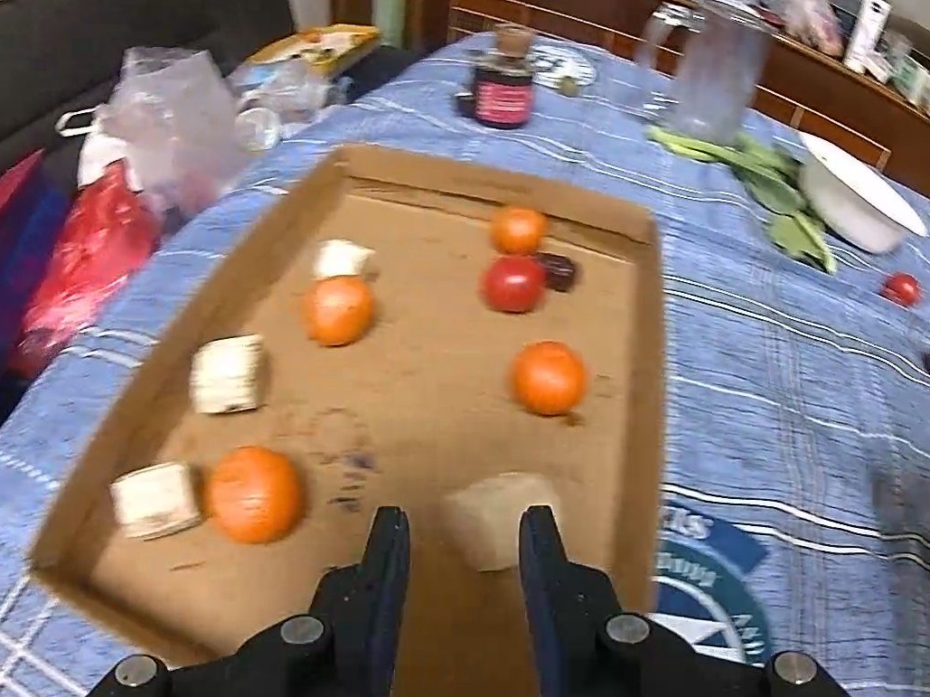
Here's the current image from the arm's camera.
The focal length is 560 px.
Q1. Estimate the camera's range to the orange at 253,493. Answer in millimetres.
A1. 180 millimetres

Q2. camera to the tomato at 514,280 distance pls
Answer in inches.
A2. 10.8 inches

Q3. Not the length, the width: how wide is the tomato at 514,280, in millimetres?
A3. 31 millimetres

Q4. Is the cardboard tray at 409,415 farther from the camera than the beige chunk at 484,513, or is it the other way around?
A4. the cardboard tray

